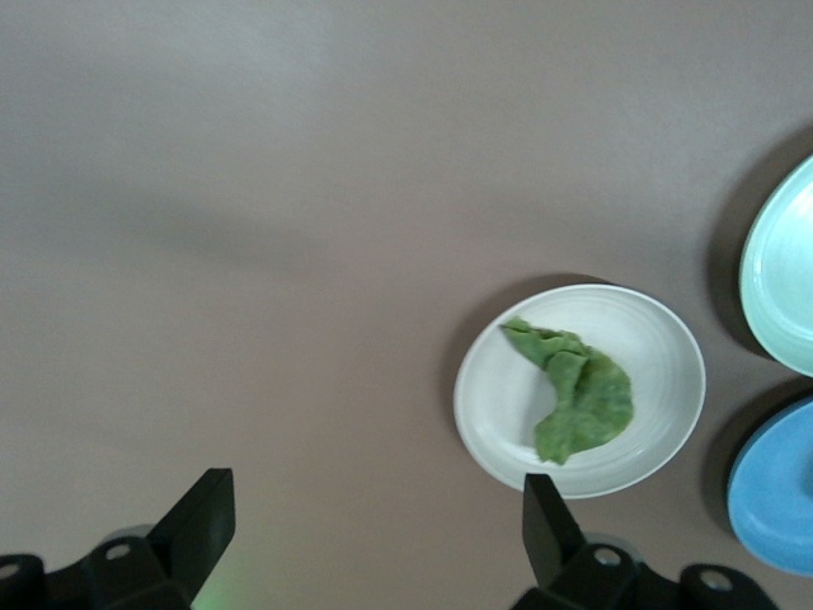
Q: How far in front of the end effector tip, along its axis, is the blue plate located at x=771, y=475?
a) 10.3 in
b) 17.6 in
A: a)
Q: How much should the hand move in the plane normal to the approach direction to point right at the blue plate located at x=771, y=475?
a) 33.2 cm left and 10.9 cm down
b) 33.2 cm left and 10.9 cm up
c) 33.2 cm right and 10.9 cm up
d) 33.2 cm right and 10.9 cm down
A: d)
